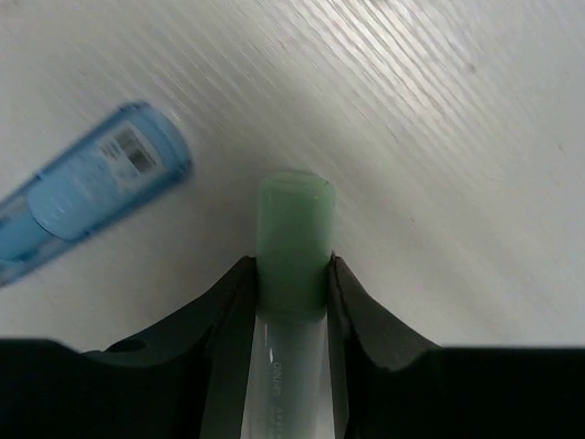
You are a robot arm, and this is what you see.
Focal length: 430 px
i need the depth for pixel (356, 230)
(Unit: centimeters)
Looks like 14.7 centimeters.
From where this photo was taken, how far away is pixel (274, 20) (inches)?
Somewhere near 5.0 inches.
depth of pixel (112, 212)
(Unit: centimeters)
The depth is 13.5 centimeters.
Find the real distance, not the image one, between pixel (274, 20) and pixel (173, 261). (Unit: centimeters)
approx 8.5 centimeters
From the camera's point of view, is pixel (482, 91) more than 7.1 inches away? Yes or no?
No
